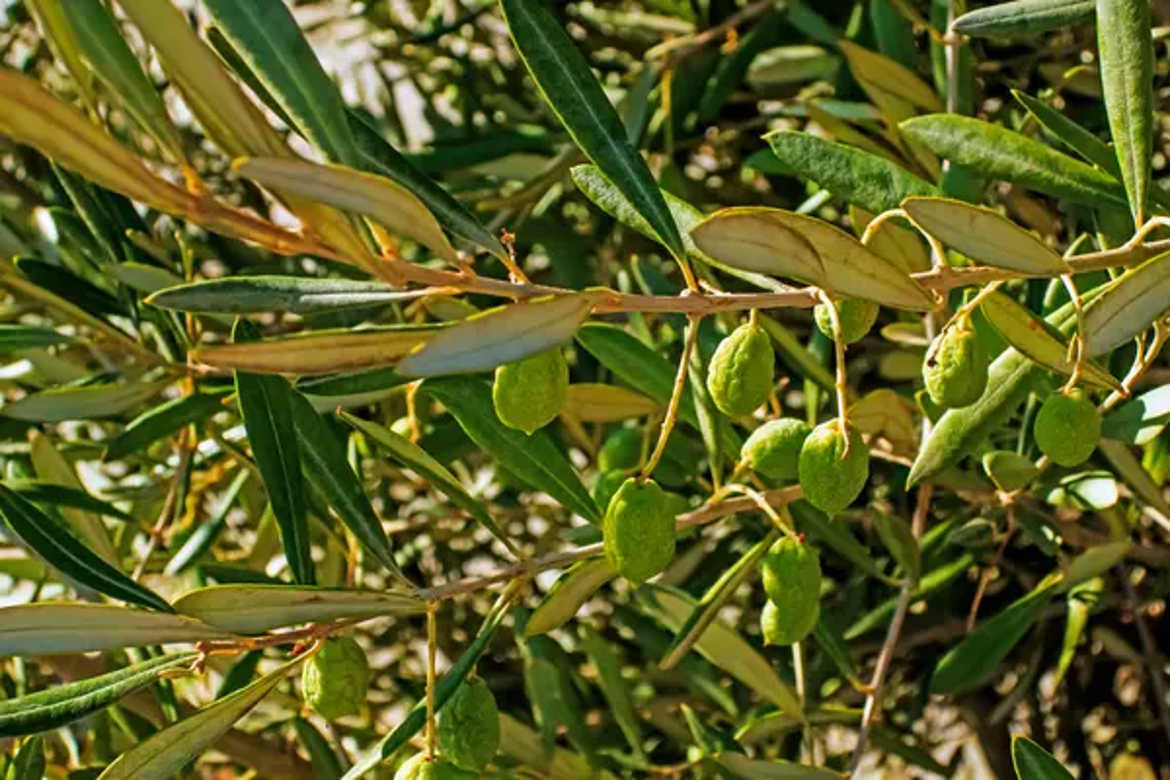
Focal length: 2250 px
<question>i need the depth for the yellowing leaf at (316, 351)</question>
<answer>Maybe 42.3 cm.</answer>
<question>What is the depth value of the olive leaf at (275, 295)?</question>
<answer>Its depth is about 42.7 cm.</answer>
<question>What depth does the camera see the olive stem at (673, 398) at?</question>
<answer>Somewhere near 44.1 cm.</answer>
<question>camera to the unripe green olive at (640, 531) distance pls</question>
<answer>The depth is 46.9 cm.</answer>
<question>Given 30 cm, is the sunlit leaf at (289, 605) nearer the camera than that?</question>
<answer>no</answer>
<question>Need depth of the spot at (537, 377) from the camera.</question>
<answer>About 45.0 cm.</answer>
